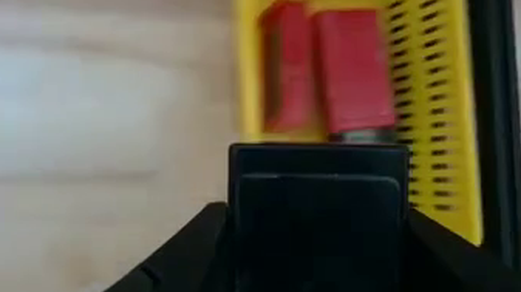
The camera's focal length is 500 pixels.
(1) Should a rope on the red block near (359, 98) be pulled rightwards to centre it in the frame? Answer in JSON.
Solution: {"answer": "no"}
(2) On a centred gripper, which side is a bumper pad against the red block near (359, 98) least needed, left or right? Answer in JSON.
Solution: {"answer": "left"}
